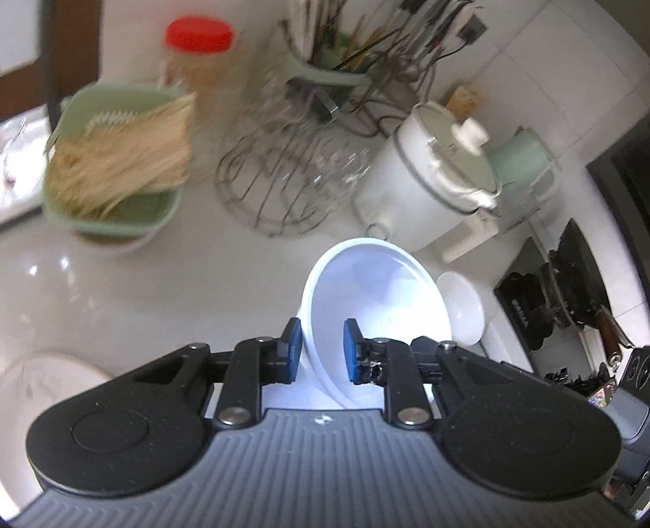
- What distance separates the point at (392, 79) from the camera (millimetres)? No need to be exact.
- 526 mm
- Which one's nearer, the point at (106, 207) or the point at (350, 159)?
- the point at (106, 207)
- Quick one: the point at (107, 40) nearer the lens than the point at (482, 74)? Reply YES or NO.
- YES
- What's the straight distance from the point at (482, 74) over to the point at (567, 290) (millimetres)? No need to be exact.
- 801 mm
- Quick one: depth of the point at (495, 316) (millimetres)? No need to be exact.
- 558 mm
- i need the depth for the point at (567, 290)
Measure in millimetres. No need to be exact.
- 568 mm
